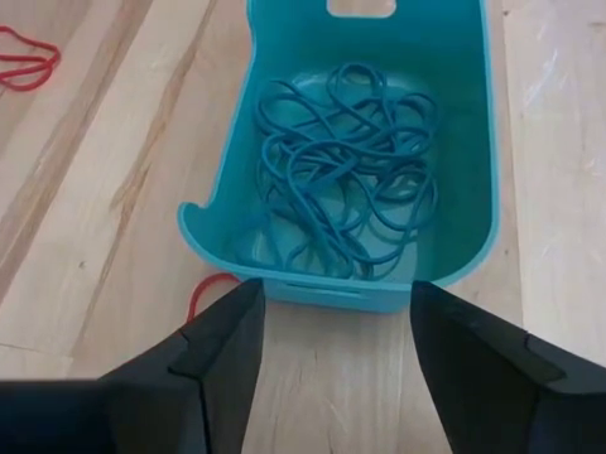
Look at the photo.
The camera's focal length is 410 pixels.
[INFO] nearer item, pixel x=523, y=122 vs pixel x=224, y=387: pixel x=224, y=387
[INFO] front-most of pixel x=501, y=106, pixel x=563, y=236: pixel x=563, y=236
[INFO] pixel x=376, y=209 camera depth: 0.191 m
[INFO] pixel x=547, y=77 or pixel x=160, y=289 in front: pixel x=160, y=289
